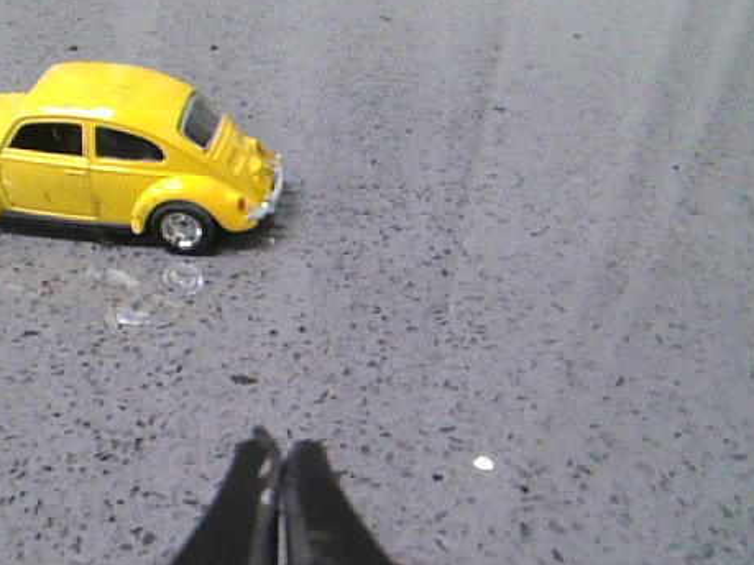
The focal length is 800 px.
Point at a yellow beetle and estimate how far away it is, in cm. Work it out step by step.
Position in the image: (107, 145)
Edge pixels: (85, 222), (102, 63)
Size in the image = √((102 - 85)² + (222 - 63)²) = 160 px
Physical size ≈ 4.7 cm
Depth = focal length × physical size / size in the image = 800 × 4.7 / 160 = 23.5 cm
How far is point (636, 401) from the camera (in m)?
0.19
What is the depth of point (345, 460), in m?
0.17
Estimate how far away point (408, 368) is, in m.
0.20
